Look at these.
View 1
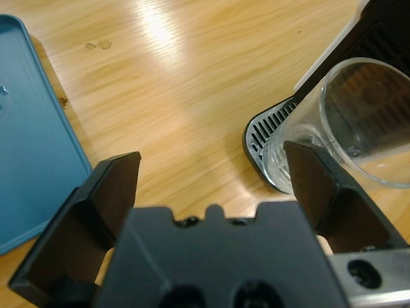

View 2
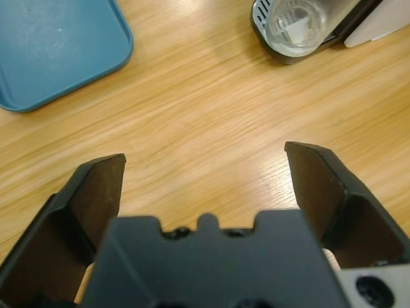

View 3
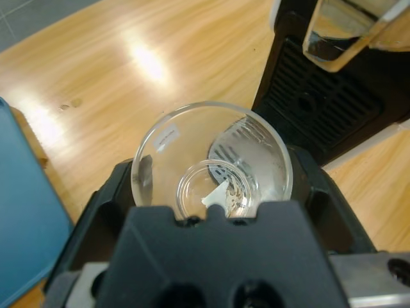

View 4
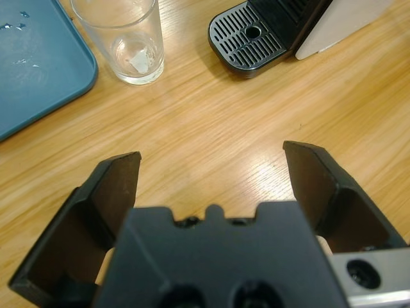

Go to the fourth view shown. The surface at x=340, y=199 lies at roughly 75 mm from the camera.
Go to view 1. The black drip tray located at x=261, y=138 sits 174 mm from the camera.
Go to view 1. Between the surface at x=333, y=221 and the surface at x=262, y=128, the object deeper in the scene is the surface at x=262, y=128.
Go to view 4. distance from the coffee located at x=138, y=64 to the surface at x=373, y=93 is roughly 312 mm
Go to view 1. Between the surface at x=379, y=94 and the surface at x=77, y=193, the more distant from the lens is the surface at x=379, y=94.
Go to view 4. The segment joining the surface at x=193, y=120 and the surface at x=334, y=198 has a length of 182 mm.
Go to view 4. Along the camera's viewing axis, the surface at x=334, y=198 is 75 mm out.
